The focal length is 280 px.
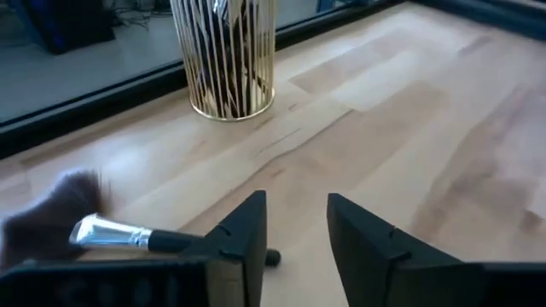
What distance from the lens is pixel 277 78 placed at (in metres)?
0.283

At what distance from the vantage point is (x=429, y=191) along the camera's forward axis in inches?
7.47

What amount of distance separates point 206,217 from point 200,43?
12.4cm

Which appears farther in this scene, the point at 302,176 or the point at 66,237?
the point at 302,176

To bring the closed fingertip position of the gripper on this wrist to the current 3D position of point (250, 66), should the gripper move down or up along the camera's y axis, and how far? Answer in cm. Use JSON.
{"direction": "up", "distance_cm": 8.9}

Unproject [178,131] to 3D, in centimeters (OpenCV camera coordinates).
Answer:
(-7.8, -2.0, 22.3)

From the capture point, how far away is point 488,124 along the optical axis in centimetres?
24.4

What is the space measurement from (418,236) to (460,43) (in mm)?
313

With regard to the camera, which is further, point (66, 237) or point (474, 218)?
point (474, 218)

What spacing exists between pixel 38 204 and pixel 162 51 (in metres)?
2.165

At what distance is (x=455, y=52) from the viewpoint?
1.112 feet

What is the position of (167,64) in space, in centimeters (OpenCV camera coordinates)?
(-10.2, -8.7, 26.1)

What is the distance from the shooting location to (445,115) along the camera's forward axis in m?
0.251

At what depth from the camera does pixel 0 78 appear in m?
1.730

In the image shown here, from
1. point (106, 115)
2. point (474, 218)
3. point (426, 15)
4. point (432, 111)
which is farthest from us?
point (426, 15)

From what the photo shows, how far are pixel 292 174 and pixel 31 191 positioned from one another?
0.172 meters

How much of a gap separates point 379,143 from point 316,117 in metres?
0.057

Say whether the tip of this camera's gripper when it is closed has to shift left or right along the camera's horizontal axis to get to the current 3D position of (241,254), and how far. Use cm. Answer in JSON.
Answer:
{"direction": "left", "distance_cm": 1.8}

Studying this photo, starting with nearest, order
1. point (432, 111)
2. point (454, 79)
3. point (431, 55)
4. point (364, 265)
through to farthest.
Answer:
point (364, 265)
point (432, 111)
point (454, 79)
point (431, 55)

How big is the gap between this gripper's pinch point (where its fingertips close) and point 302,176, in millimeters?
86

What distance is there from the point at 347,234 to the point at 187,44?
0.188 metres

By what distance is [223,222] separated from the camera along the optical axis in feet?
0.254

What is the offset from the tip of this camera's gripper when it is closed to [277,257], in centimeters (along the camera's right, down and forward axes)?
(-0.9, 3.6, 4.0)

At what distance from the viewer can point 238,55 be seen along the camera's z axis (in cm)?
20.5

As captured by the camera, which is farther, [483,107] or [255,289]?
[483,107]

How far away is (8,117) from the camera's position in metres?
0.203

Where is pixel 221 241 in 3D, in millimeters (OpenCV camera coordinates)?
(-13, 21, 66)
